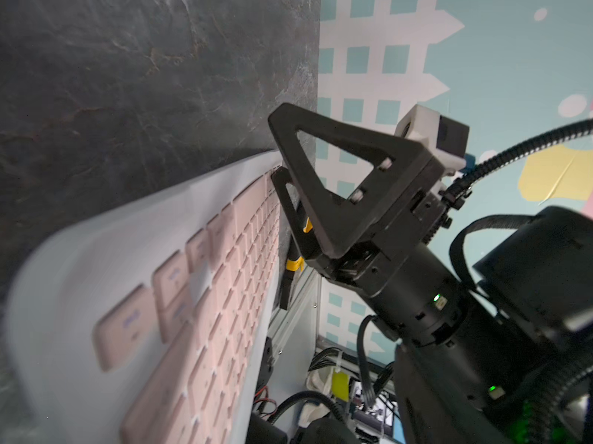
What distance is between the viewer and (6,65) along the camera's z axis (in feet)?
0.264

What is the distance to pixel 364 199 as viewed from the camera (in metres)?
0.124

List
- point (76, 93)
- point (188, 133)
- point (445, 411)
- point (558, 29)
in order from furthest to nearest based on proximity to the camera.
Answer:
point (558, 29) > point (188, 133) > point (76, 93) > point (445, 411)

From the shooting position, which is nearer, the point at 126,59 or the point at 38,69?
the point at 38,69

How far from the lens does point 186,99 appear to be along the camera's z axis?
146 millimetres

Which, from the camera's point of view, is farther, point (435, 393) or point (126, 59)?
point (126, 59)

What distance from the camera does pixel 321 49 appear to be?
0.346 m

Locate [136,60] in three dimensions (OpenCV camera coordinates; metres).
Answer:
(-0.077, -0.073, 0.117)

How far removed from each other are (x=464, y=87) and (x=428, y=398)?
0.342 metres

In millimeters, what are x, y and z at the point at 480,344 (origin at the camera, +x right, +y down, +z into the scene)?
(117, 73, 161)

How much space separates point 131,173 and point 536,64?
1.297ft

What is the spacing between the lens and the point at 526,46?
26.4 cm

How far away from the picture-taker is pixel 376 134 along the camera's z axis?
0.434 feet

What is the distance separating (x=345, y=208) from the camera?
0.409 ft

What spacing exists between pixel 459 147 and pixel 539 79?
0.605 feet

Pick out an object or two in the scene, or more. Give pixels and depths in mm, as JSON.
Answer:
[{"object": "keypad", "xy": [228, 292], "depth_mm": 127}]

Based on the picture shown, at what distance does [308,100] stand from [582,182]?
1.110ft

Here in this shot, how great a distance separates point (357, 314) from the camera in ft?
1.746
